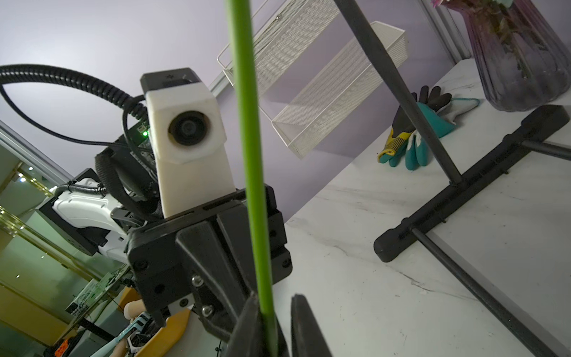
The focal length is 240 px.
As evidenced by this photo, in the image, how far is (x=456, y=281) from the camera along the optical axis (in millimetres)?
315

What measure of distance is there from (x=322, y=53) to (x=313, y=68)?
4.1 cm

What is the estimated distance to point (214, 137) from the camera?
136 millimetres

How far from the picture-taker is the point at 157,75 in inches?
5.00

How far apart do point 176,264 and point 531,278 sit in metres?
0.351

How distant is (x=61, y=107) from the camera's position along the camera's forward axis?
1.990 feet

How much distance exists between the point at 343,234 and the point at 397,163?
0.190 m

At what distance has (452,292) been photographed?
0.310 meters

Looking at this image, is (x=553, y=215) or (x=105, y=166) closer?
(x=105, y=166)

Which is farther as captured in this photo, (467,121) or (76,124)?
(76,124)

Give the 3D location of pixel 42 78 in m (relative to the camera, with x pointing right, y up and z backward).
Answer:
(-0.157, 0.060, -0.146)

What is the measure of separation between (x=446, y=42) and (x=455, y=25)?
43mm

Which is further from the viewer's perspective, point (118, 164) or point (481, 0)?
point (481, 0)

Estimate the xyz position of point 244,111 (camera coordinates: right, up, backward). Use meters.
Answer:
(-0.010, 0.015, -0.057)

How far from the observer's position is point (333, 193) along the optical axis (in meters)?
0.651

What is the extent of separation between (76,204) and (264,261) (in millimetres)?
416

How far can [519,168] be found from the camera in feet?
1.154

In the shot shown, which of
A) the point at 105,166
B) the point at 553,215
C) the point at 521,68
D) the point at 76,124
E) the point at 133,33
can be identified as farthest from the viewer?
the point at 76,124

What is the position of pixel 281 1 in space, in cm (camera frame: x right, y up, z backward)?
(-1.1, 40.1, -57.3)

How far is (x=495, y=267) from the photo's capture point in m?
0.296

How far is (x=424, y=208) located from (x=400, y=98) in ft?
0.559

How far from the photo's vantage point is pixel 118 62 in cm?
58.3

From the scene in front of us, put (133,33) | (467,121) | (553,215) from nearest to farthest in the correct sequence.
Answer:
(553,215)
(467,121)
(133,33)
